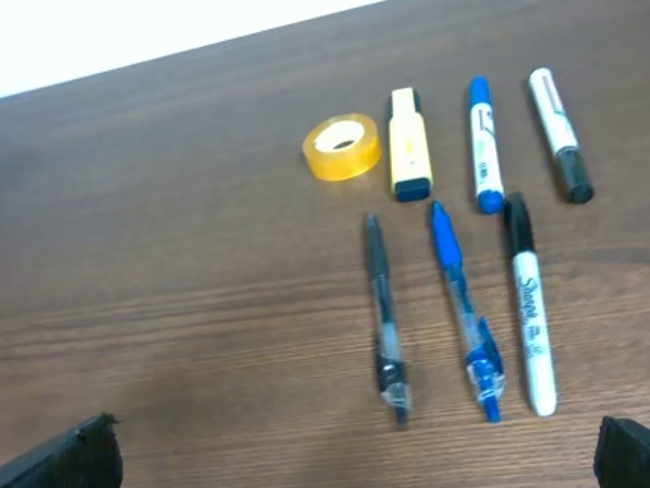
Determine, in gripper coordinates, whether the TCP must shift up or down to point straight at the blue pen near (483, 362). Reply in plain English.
In gripper coordinates, pointing straight at the blue pen near (483, 362) requires the gripper to move down.
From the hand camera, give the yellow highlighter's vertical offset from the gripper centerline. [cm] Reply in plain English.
Offset is 1.2 cm up.
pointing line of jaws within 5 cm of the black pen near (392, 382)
no
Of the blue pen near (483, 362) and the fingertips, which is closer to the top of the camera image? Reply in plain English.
The blue pen near (483, 362) is closer to the top edge than the fingertips.
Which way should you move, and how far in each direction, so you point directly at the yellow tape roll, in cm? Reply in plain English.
Move 1.7 cm left and 0.0 cm up.
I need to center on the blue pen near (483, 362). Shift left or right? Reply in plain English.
From what I can see, right.
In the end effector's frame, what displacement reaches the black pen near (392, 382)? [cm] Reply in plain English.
You'd move 1.3 cm right, 7.7 cm down and 11.6 cm forward.
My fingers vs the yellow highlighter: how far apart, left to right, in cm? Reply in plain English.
That's 2.9 cm right.
